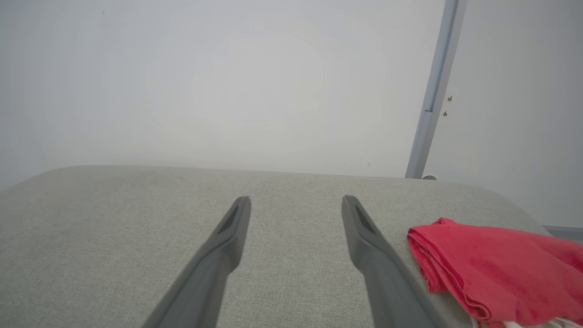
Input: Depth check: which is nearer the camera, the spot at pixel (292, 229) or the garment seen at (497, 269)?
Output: the garment seen at (497, 269)
